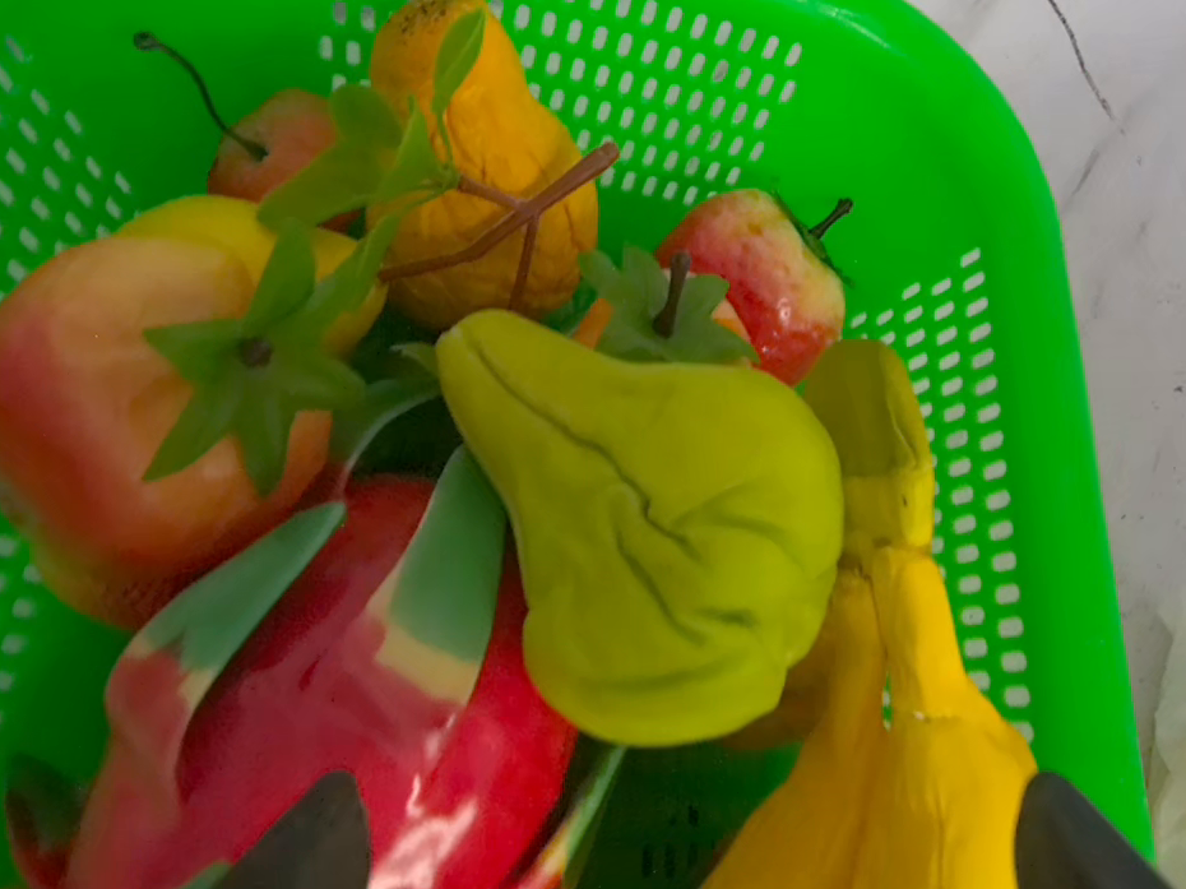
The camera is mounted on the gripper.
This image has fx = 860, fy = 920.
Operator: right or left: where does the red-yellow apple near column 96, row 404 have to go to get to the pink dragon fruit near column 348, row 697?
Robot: Right.
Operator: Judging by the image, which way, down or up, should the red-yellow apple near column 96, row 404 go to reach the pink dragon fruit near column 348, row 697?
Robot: Down.
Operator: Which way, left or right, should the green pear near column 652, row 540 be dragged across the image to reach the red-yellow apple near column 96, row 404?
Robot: Left.
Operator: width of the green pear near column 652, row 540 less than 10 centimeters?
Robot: Yes.
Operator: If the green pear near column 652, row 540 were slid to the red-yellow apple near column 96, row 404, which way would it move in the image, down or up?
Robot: Up.
